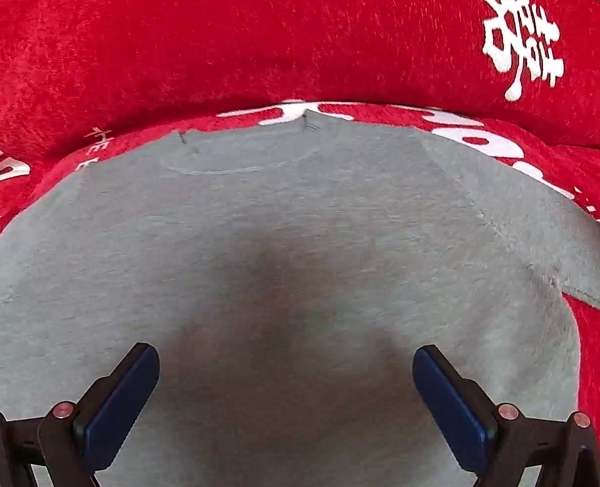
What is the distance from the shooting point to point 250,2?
224 mm

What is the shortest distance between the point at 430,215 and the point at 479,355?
0.10 metres

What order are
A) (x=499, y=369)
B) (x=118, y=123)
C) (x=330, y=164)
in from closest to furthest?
(x=499, y=369) → (x=330, y=164) → (x=118, y=123)

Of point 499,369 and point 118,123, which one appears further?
point 118,123

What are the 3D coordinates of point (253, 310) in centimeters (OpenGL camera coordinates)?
(-2.4, -3.5, -15.6)

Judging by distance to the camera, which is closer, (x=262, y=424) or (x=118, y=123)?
(x=262, y=424)

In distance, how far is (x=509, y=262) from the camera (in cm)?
17.4

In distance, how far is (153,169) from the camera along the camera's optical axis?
0.25m

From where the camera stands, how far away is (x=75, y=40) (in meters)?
0.21

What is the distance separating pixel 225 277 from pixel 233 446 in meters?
0.09

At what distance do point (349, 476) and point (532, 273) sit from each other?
174 mm

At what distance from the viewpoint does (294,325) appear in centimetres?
15.1

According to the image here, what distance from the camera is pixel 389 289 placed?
0.535 ft

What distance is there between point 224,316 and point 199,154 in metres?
0.17

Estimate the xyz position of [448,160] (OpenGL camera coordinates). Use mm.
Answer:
(136, 77, -247)

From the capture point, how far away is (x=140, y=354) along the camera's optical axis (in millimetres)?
90

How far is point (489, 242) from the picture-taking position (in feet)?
0.61

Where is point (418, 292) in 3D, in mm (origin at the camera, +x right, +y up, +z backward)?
(68, -27, -162)

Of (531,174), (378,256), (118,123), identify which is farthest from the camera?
(118,123)

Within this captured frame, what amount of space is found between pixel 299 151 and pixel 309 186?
1.92 inches

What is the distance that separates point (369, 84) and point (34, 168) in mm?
518

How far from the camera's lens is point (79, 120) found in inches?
10.97
